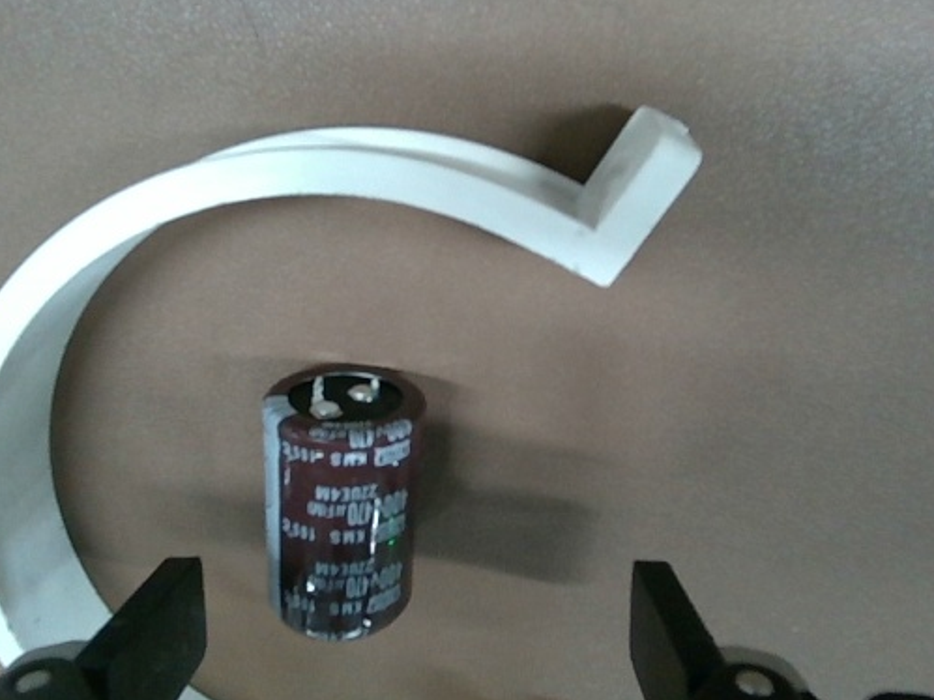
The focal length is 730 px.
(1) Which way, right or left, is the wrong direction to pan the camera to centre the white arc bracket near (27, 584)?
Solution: right
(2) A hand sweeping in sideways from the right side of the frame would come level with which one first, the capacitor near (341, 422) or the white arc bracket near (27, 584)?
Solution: the capacitor
